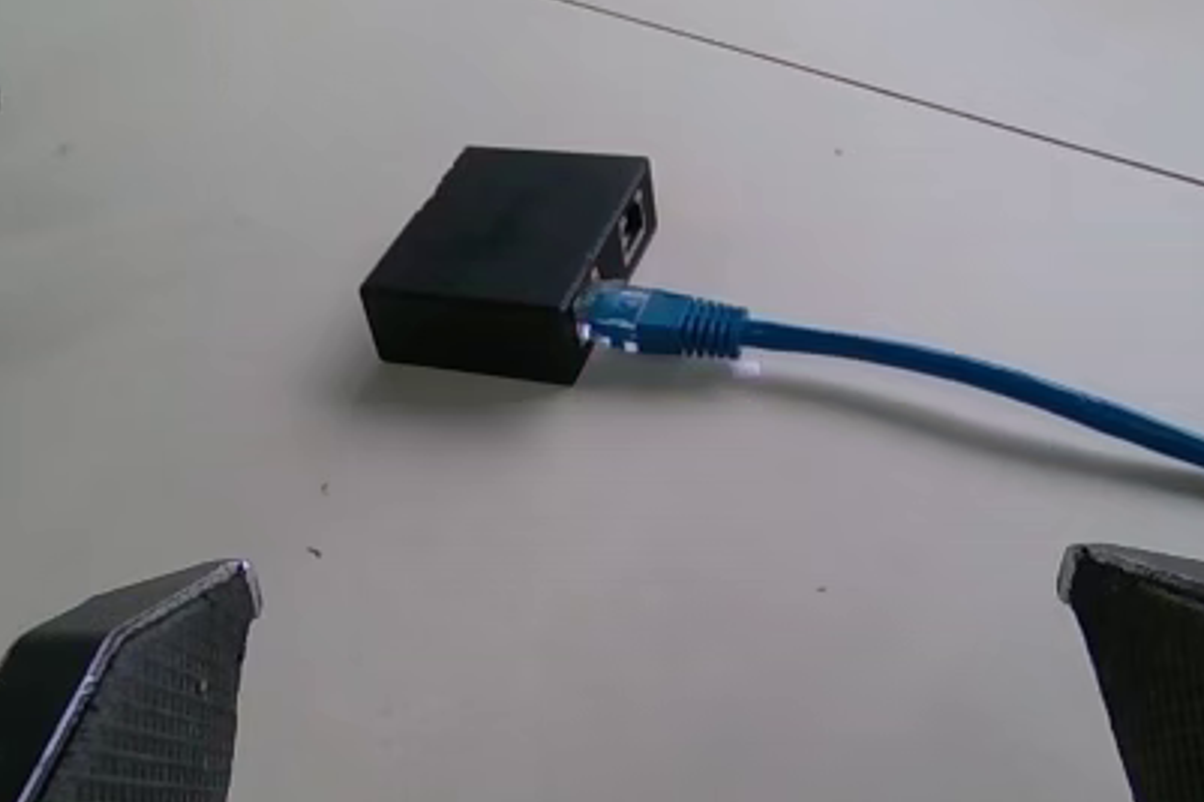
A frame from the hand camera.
Ignore everything else; how wide is the small black box (cm)? Approx. 5.0 centimeters
